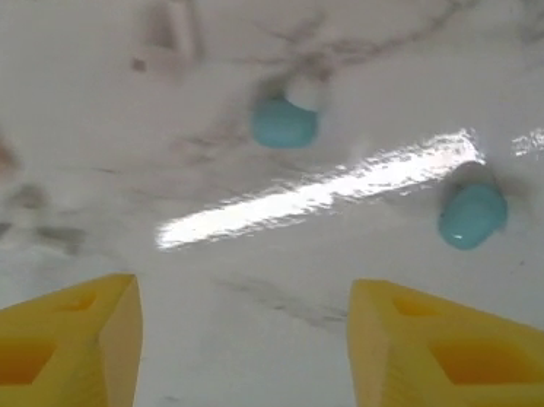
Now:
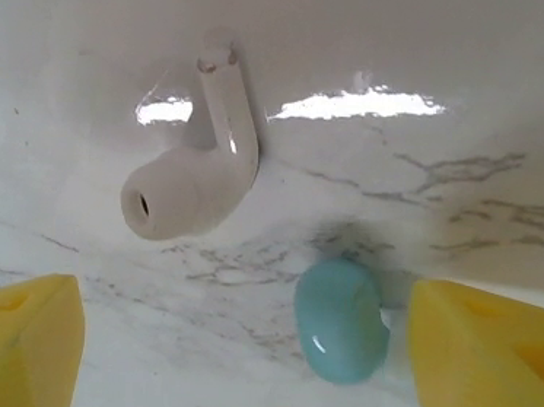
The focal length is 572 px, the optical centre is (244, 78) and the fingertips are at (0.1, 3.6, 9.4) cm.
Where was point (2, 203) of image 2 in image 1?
[66, 153]
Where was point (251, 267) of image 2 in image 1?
[222, 139]
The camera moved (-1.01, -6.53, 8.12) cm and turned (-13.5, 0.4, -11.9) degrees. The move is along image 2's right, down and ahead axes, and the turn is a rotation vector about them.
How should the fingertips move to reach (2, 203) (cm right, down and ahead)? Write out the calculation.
Same point in image 1: (66, 153)
Lens distortion: small
Without the rotation = (66, 153) rotated by (13.5, -0.4, 11.9) degrees = (63, -21)
Disparity in y = -21 - 203 = -224 px
Pixels from centre = -21 - 78 = -99 px
Depth = (focal length · move down - pixels from centre · move ahead) / disparity = (572 · (-6.53) - (-99) · 8.12) / (-224) = (-3735.16 - (-803.88)) / (-224) = -2931.28 / (-224) = 13.1 cm
Right of the camera = (x - centre x) · depth / focal length = (2 - 244) · 13.1 / 572 = -5.5 cm
Down from the camera = (y - centre y) · depth / focal length = (203 - 78) · 13.1 / 572 = 2.9 cm
Offset = (right, down, depth) - fingertips = (-5.5, 2.9, 13.1) - (0.1, 3.6, 9.4) = (-5.6, -0.7, 3.7) cm
Between the fingers? no
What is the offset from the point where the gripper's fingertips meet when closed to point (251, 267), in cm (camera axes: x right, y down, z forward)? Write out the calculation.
Same point in image 1: (222, 139)
Lens distortion: small
Without the rotation = (222, 139) rotated by (13.5, -0.4, 11.9) degrees = (220, -2)
Disparity in y = -2 - 267 = -269 px
Pixels from centre = -2 - 78 = -80 px
Depth = (focal length · move down - pixels from centre · move ahead) / disparity = (572 · (-6.53) - (-80) · 8.12) / (-269) = (-3735.16 - (-649.6)) / (-269) = -3085.56 / (-269) = 11.5 cm
Right of the camera = (x - centre x) · depth / focal length = (251 - 244) · 11.5 / 572 = 0.1 cm
Down from the camera = (y - centre y) · depth / focal length = (267 - 78) · 11.5 / 572 = 3.8 cm
Offset = (right, down, depth) - fingertips = (0.1, 3.8, 11.5) - (0.1, 3.6, 9.4) = (0.0, 0.2, 2.1) cm
Between the fingers? no
